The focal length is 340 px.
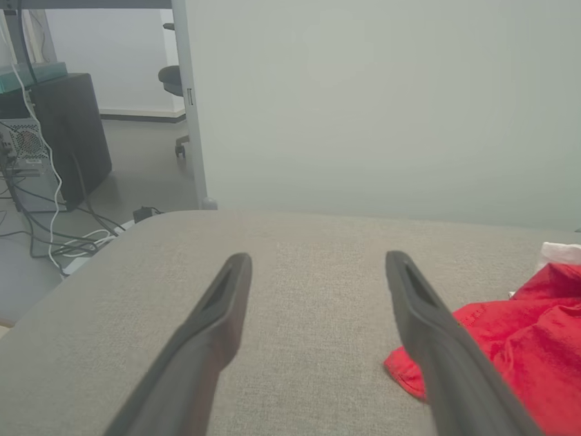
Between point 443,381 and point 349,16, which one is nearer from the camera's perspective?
point 443,381

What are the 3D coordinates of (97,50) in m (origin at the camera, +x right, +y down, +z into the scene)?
(-1.447, -1.262, 2.726)

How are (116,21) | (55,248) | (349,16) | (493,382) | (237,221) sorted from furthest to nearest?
(116,21) → (55,248) → (349,16) → (237,221) → (493,382)

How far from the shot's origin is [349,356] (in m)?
0.281

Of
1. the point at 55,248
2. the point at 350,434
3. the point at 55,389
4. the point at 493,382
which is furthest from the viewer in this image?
the point at 55,248

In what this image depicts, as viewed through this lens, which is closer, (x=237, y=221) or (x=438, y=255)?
(x=438, y=255)

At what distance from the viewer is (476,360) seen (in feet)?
0.207

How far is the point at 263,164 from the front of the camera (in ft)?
2.792

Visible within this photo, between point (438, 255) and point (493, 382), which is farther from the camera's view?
point (438, 255)

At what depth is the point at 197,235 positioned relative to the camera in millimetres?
486

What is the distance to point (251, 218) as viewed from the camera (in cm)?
53.6

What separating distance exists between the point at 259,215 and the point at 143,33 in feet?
8.746

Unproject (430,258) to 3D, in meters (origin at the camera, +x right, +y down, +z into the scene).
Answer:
(0.174, 0.050, 0.410)

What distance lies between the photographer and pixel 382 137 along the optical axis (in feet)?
2.526

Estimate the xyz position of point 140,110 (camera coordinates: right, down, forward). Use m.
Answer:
(-1.197, -0.861, 2.886)

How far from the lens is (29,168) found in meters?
1.317

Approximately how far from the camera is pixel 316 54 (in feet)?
2.363

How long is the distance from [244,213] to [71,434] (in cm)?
36.8

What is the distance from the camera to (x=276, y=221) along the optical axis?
20.49 inches

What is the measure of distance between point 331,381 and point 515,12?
75.1 cm

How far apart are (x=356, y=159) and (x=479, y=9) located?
378mm

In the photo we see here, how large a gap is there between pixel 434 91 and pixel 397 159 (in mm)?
164

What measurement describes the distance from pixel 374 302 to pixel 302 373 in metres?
0.109
